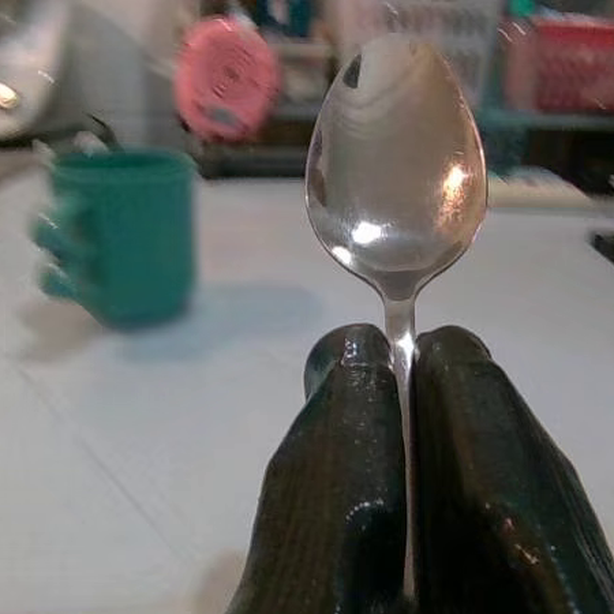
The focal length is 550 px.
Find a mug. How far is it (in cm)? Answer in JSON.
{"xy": [127, 232], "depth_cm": 29.5}
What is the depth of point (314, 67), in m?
0.791
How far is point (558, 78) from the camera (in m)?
0.809
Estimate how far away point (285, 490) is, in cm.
6.1
